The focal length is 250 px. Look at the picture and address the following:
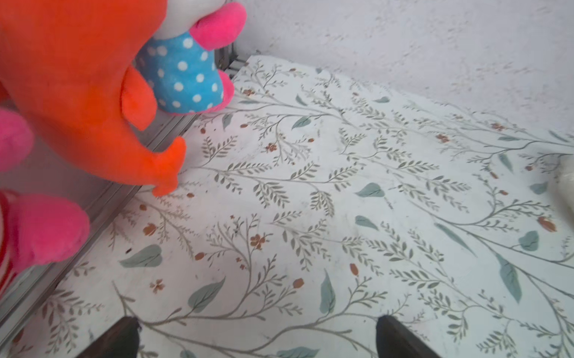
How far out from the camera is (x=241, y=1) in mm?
385

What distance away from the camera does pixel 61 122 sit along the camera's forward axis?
141mm

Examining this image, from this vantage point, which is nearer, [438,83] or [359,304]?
[359,304]

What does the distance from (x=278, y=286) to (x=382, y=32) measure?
0.346 meters

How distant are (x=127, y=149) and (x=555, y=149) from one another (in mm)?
457

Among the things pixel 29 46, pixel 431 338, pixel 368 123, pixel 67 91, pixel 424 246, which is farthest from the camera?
pixel 368 123

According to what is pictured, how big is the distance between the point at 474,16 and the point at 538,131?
15.6 cm

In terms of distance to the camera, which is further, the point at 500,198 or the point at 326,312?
the point at 500,198

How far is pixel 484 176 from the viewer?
0.285 m

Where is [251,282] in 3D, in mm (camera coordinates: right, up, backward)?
(-29, -76, -192)

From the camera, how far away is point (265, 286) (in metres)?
0.191

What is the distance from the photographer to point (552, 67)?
13.37 inches

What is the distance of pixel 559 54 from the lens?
33.2cm

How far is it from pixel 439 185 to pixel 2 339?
0.383 meters

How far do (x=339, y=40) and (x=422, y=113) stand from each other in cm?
15.5

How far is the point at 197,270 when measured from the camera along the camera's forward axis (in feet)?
0.635

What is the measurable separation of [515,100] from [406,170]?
217mm

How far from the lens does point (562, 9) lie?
30.6 centimetres

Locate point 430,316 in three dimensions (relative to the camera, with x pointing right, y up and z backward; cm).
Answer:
(10.5, -9.7, -19.1)

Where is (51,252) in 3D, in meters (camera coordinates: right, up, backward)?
(-0.135, -0.040, -0.131)

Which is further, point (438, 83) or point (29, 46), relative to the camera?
point (438, 83)

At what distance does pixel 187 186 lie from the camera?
0.241 metres

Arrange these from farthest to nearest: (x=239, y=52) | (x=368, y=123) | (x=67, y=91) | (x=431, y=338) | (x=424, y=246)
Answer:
(x=239, y=52) → (x=368, y=123) → (x=424, y=246) → (x=431, y=338) → (x=67, y=91)
